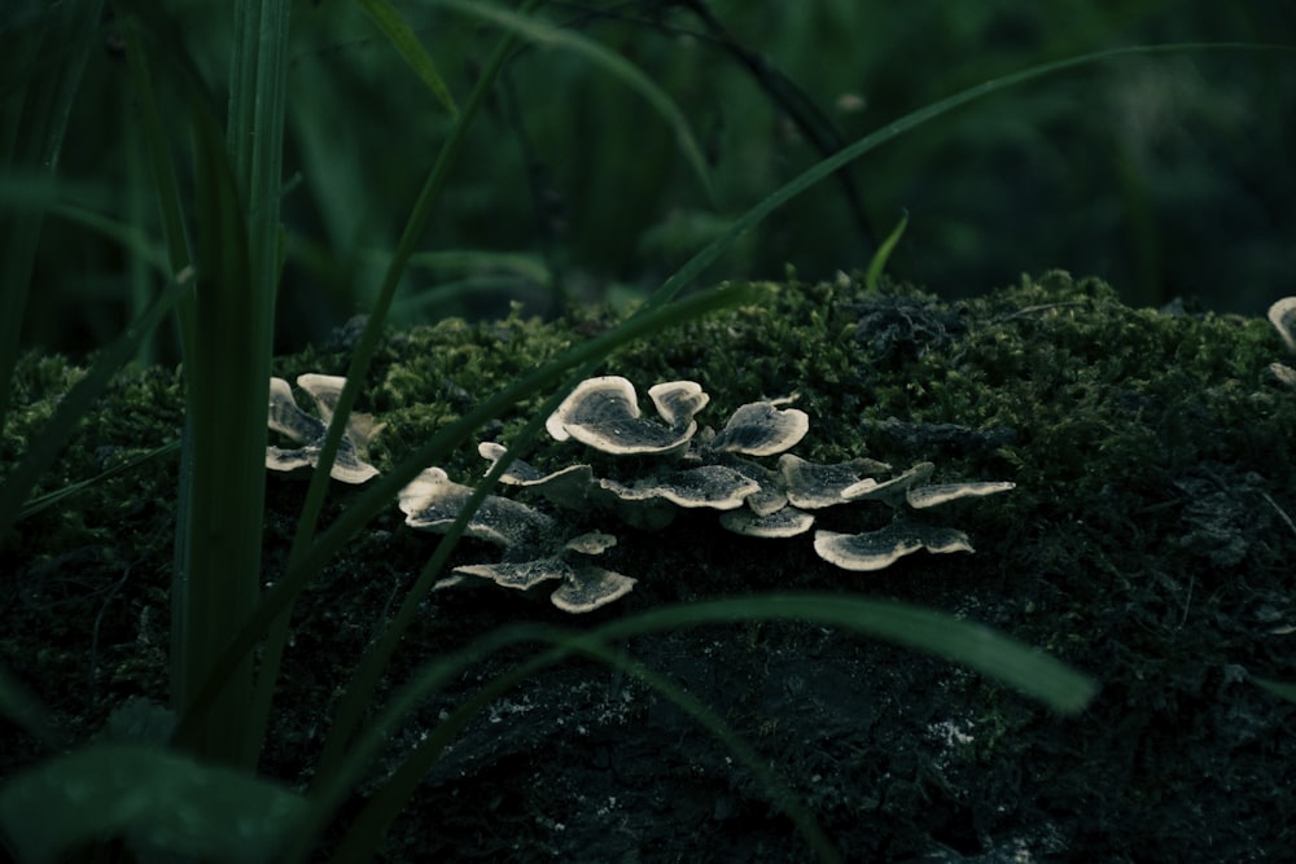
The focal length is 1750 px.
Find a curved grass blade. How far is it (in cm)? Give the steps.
Location: (347, 404)
Endpoints: (249, 741), (529, 0)
Apparent size = √((529 − 249)² + (741 − 0)²) = 792 px
Actual size ≈ 14.7 cm
Distance = focal length × actual size / apparent size = 1750 × 14.7 / 792 = 32.5 cm
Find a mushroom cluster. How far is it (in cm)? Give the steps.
Location: (649, 488)
Endpoints: (266, 457), (1007, 488)
Apparent size = √((1007 − 266)² + (488 − 457)²) = 742 px
Actual size ≈ 15.9 cm
Distance = focal length × actual size / apparent size = 1750 × 15.9 / 742 = 37.5 cm
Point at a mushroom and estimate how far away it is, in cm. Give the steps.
Location: (555, 568)
Endpoints: (441, 580), (635, 580)
Apparent size = 635 − 441 = 194 px
Actual size ≈ 4.0 cm
Distance = focal length × actual size / apparent size = 1750 × 4.0 / 194 = 36.1 cm
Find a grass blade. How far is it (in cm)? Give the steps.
Location: (433, 455)
Endpoints: (176, 731), (752, 288)
Apparent size = √((752 − 176)² + (731 − 288)²) = 727 px
Actual size ≈ 12.3 cm
Distance = focal length × actual size / apparent size = 1750 × 12.3 / 727 = 29.6 cm
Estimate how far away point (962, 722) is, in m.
0.348
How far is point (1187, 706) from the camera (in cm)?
34.8
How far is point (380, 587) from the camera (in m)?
0.379
